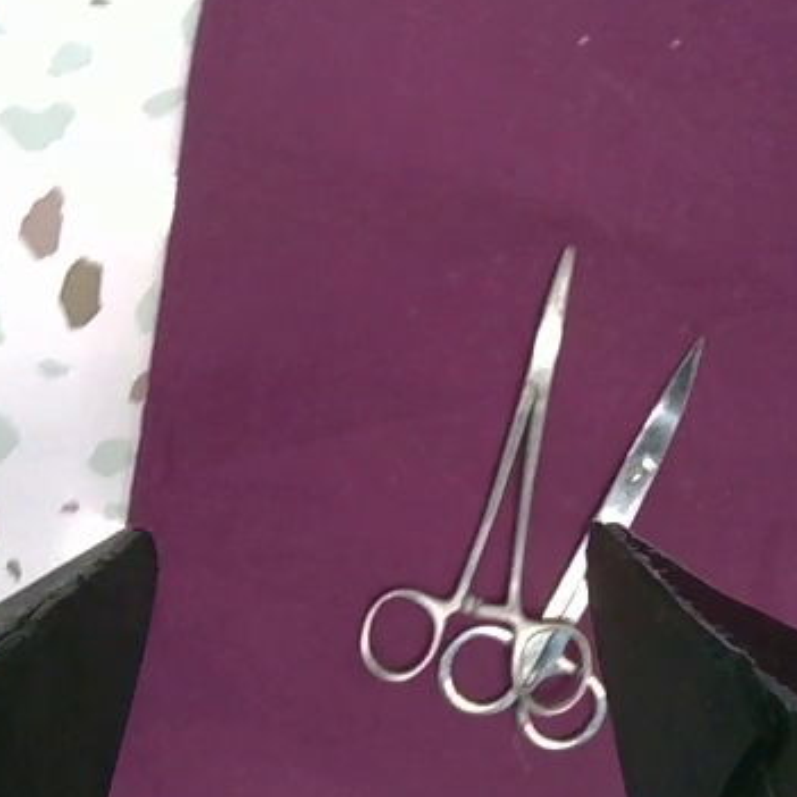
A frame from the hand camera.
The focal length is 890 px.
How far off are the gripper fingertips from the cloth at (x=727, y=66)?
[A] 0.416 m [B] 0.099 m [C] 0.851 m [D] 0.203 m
[D] 0.203 m
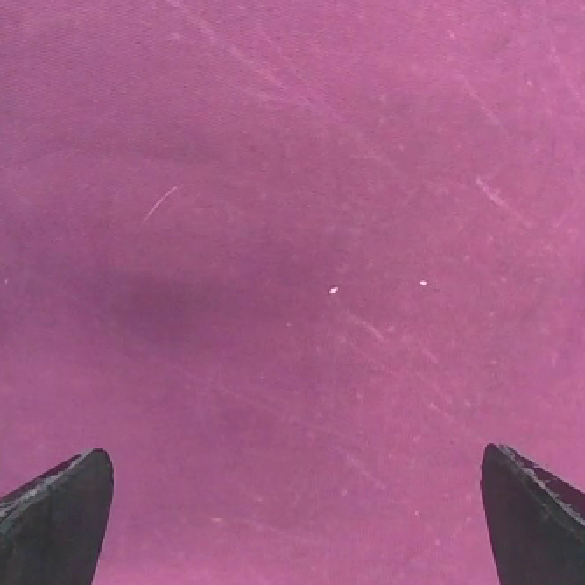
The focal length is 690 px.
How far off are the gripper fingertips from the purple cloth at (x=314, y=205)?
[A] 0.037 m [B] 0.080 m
[B] 0.080 m
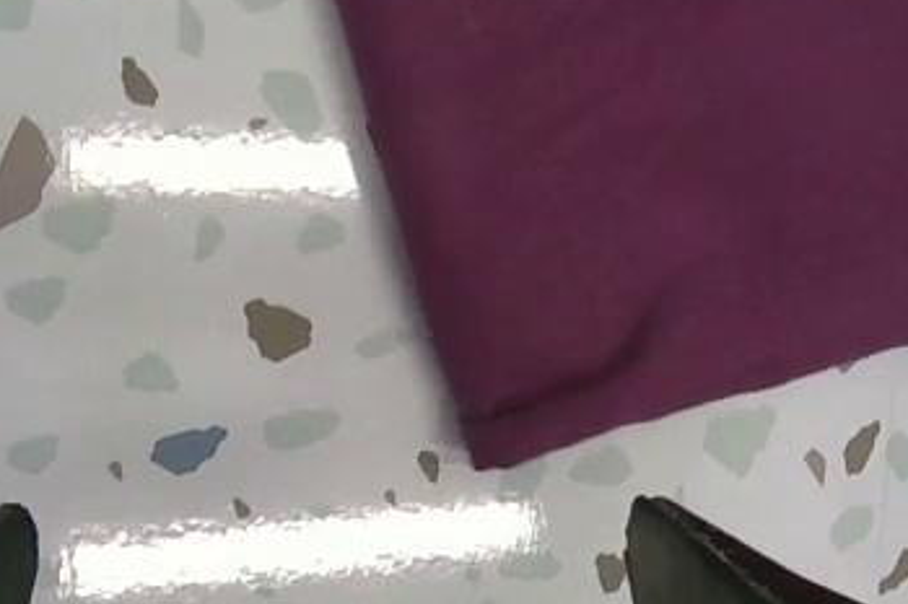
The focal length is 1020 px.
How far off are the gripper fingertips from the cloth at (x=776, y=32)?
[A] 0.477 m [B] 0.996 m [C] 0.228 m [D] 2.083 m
[C] 0.228 m
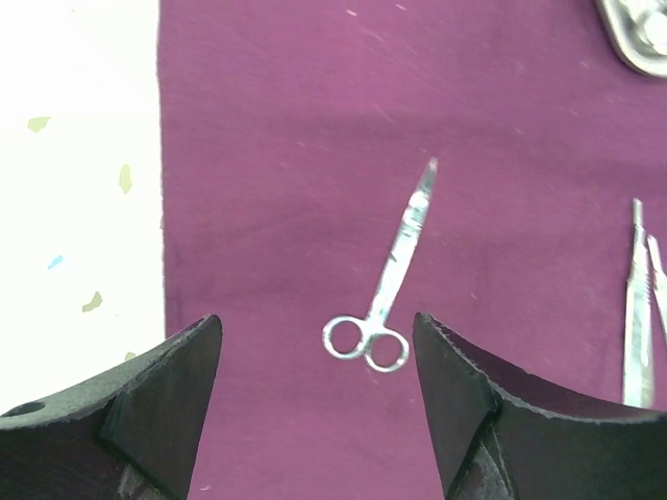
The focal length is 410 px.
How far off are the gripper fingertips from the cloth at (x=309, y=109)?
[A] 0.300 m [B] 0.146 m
[B] 0.146 m
